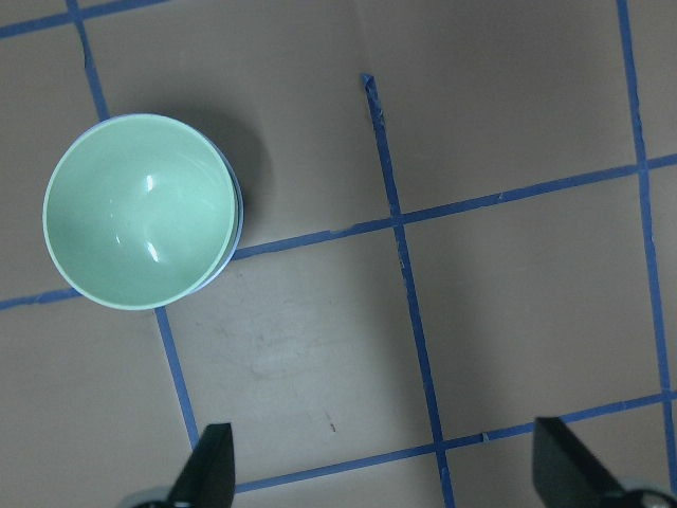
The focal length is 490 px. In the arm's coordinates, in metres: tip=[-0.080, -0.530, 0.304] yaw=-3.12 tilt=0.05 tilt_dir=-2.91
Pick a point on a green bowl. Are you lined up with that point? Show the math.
Green bowl: pixel (142, 211)
Spot straight below the gripper: (341, 282)
Gap right in the picture ≈ -0.179 m
Gap up in the picture ≈ 0.073 m
Picture right, in the arm's axes = (cos(yaw), sin(yaw)) = (cos(-3.12), sin(-3.12)) = (-1.000, -0.022)
Picture up, in the arm's axes = (-sin(yaw), cos(yaw)) = (0.022, -1.000)
Move = gap right * picture right + gap up * picture up = -0.179 * (-1.000, -0.022) + 0.073 * (0.022, -1.000) = (0.181, -0.069) m
New position = tip + move = (-0.080, -0.530) + (0.181, -0.069) = (0.101, -0.599) m
Distance to move = sqrt(0.181^2 + (-0.069)^2) = 0.194 m
Lined up (within 0.02 m)? 0.194 >= 0.02, so no
